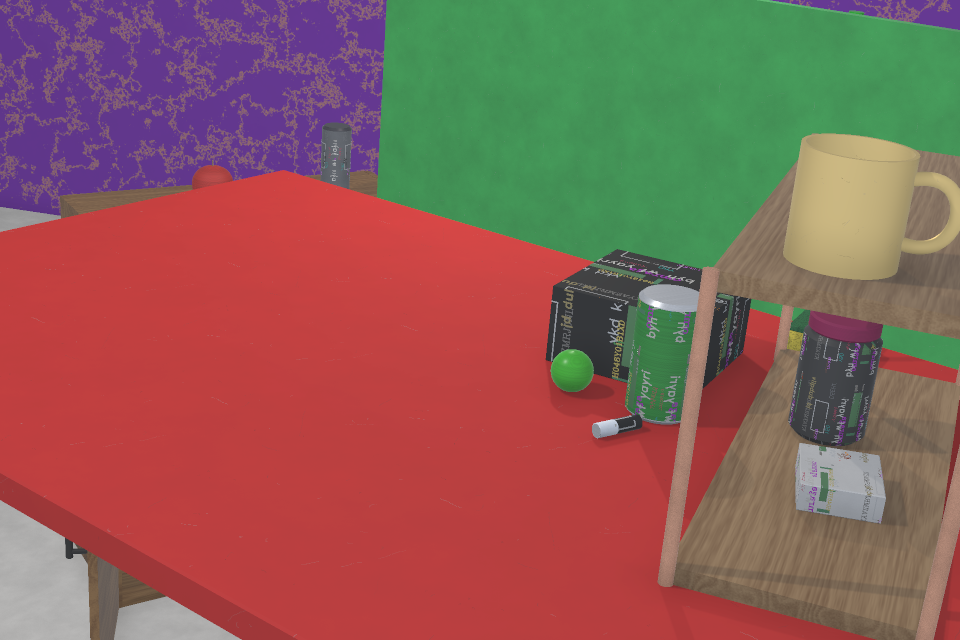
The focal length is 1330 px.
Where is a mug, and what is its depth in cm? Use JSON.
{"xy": [859, 206], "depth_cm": 90.6}
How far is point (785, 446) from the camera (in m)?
1.216
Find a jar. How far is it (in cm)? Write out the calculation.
Position in the image: (835, 379)
Edge pixels: (796, 373), (873, 388)
Span in pixels = √((873 − 796)² + (388 − 373)²) = 78 px
Actual span ≈ 6.9 cm
Distance = focal length × actual span ÷ span in pixels = 1330 × 6.9 ÷ 78 = 117.7 cm
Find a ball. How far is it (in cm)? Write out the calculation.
Position in the image: (572, 370)
Edge pixels: (551, 370), (593, 370)
Span in pixels = 593 − 551 = 42 px
Actual span ≈ 4.1 cm
Distance = focal length × actual span ÷ span in pixels = 1330 × 4.1 ÷ 42 = 129.8 cm
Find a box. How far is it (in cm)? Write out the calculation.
Position in the image: (839, 483)
Edge pixels: (795, 475), (884, 490)
Span in pixels = √((884 − 795)² + (490 − 475)²) = 90 px
Actual span ≈ 7.2 cm
Distance = focal length × actual span ÷ span in pixels = 1330 × 7.2 ÷ 90 = 106.4 cm
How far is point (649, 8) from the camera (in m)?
1.856
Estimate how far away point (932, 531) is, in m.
1.086
